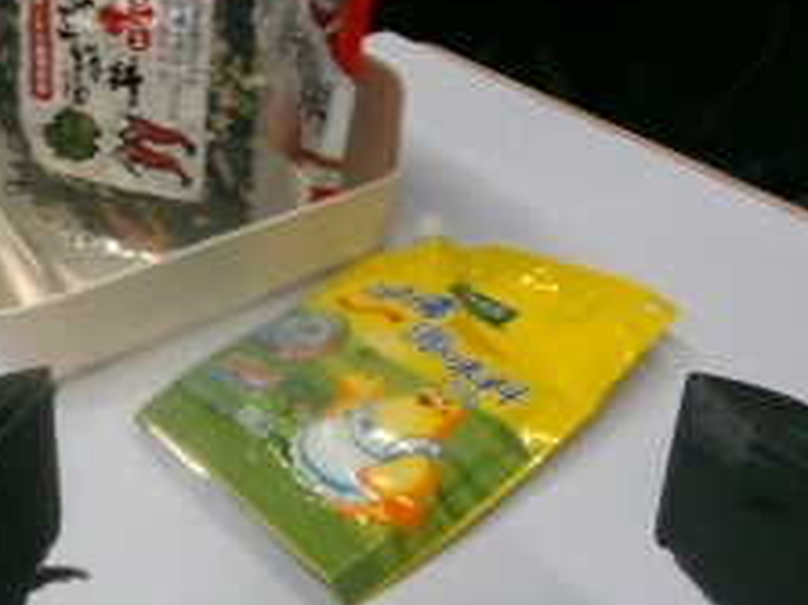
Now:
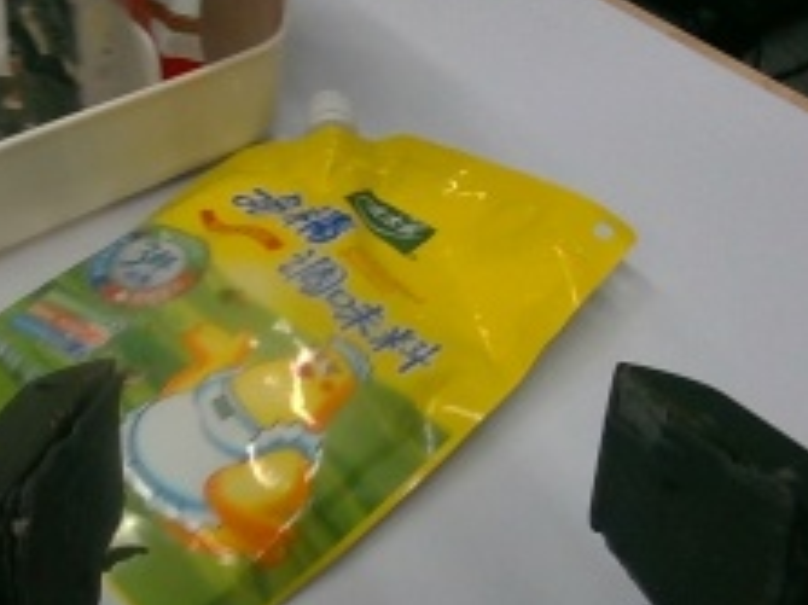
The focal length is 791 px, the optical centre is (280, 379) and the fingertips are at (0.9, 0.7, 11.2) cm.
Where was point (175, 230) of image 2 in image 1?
[321, 310]
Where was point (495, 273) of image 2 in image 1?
[567, 340]
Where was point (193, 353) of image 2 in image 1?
[342, 390]
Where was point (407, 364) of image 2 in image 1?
[503, 399]
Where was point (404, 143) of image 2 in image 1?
[490, 250]
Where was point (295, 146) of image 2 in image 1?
[405, 254]
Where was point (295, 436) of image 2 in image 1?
[422, 446]
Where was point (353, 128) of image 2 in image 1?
[450, 240]
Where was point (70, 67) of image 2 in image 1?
[246, 193]
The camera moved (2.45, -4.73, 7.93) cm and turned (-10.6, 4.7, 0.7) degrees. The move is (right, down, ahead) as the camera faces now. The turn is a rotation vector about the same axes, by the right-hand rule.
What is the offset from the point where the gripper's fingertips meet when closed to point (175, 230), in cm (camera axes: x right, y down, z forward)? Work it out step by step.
In image 1: (321, 310)
Lens distortion: small
Without the rotation = (321, 310) rotated by (10.6, -4.7, -0.7) degrees = (254, 158)
Disparity in x = 254 − 175 = 79 px
Pixels from centre = 254 − 280 = -26 px
Depth = (focal length × move right − pixels from centre × move ahead) ÷ disparity = (791 × 2.45 − (-26) × 7.93) ÷ 79 = (1937.95 − (-206.18)) ÷ 79 = 2144.13 ÷ 79 = 27.1 cm
Right of the camera = (x − centre x) × depth ÷ focal length = (175 − 280) × 27.1 ÷ 791 = -3.6 cm
Down from the camera = (y − centre y) × depth ÷ focal length = (230 − 379) × 27.1 ÷ 791 = -5.1 cm
From the fingertips = (right, down, depth) − fingertips = (-3.6, -5.1, 27.1) − (0.9, 0.7, 11.2) = (-4.5, -5.8, 15.9) cm
Would closing now pinch that exact spot? no
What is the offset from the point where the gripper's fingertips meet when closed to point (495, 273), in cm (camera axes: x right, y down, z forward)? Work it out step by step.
In image 1: (567, 340)
Lens distortion: small
Without the rotation = (567, 340) rotated by (10.6, -4.7, -0.7) degrees = (501, 190)
Disparity in y = 190 − 273 = -83 px
Pixels from centre = 190 − 379 = -189 px
Depth = (focal length × move down − pixels from centre × move ahead) ÷ disparity = (791 × (-4.73) − (-189) × 7.93) ÷ (-83) = (-3741.43 − (-1498.77)) ÷ (-83) = -2242.66 ÷ (-83) = 27.0 cm
Right of the camera = (x − centre x) × depth ÷ focal length = (495 − 280) × 27.0 ÷ 791 = 7.3 cm
Down from the camera = (y − centre y) × depth ÷ focal length = (273 − 379) × 27.0 ÷ 791 = -3.6 cm
From the fingertips = (right, down, depth) − fingertips = (7.3, -3.6, 27.0) − (0.9, 0.7, 11.2) = (6.4, -4.3, 15.8) cm
Would closing now pinch that exact spot? no
